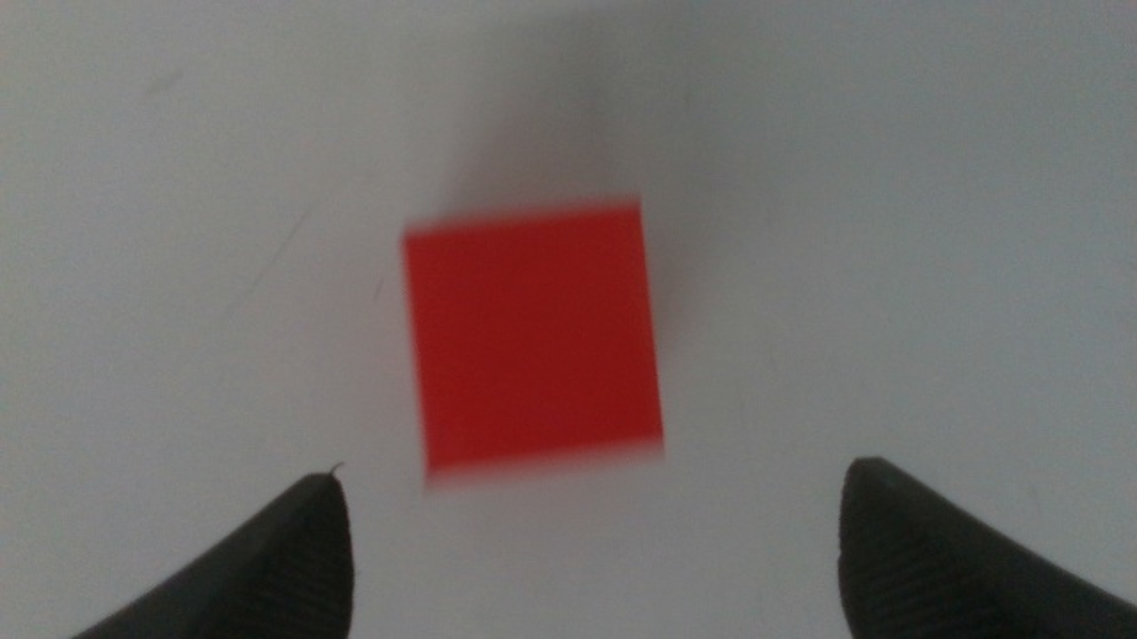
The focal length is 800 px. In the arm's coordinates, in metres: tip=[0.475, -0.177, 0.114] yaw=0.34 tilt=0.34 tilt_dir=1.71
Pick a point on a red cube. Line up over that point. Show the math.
Red cube: pixel (530, 338)
Going straight down, the gripper lands at: (580, 452)
Gap right in the image ≈ -0.009 m
Gap up in the image ≈ 0.023 m
Image right, in the arm's axes = (cos(yaw), sin(yaw)) = (cos(0.34), sin(0.34)) = (0.943, 0.333)
Image up, in the arm's axes = (-sin(yaw), cos(yaw)) = (-0.333, 0.943)
Move = gap right · image right + gap up · image up = -0.009 · (0.943, 0.333) + 0.023 · (-0.333, 0.943) = (-0.016, 0.019) m
Goal = tip + move = (0.475, -0.177) + (-0.016, 0.019) = (0.459, -0.158) m
Length of the move = √((-0.016)² + 0.019²) = 0.025 m
Already lined up (within 0.02 m)? 0.025 ≥ 0.02, so no
